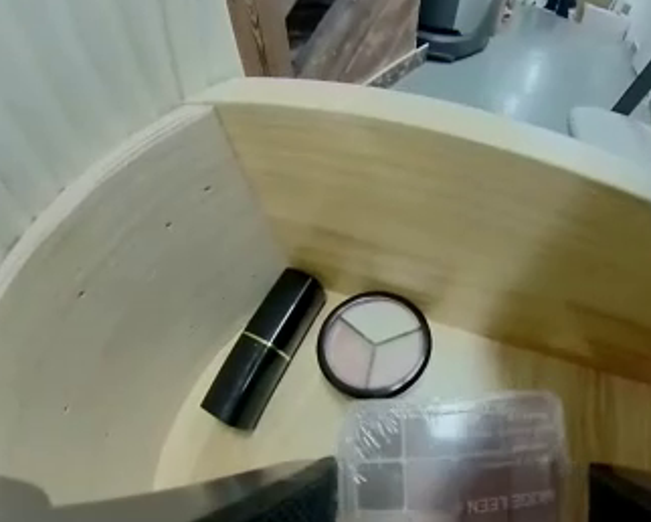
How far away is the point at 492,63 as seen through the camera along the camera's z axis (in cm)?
148.8

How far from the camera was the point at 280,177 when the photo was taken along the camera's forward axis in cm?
10.8

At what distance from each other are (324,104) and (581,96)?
6.730ft

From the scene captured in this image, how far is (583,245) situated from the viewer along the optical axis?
0.06m

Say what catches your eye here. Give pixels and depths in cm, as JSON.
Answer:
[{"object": "drawer", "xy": [512, 243], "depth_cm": 7.7}, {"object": "eyeshadow palette", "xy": [455, 506], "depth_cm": 6.6}]

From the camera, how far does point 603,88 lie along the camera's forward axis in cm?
134.9

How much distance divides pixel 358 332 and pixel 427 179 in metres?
0.08

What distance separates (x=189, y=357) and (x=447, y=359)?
12.0 centimetres

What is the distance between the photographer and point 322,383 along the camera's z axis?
0.14 meters

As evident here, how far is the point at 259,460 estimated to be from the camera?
0.13 metres

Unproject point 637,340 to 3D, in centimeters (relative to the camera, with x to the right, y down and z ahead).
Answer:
(11.5, 2.7, 7.2)

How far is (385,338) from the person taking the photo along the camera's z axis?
0.13 meters

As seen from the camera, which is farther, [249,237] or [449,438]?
[249,237]

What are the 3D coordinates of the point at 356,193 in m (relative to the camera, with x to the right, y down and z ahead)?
(0.009, -0.021, 0.096)

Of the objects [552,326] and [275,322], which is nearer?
[552,326]

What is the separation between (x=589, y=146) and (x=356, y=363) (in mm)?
114

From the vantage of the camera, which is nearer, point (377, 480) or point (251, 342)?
point (377, 480)

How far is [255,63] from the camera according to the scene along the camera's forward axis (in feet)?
2.02
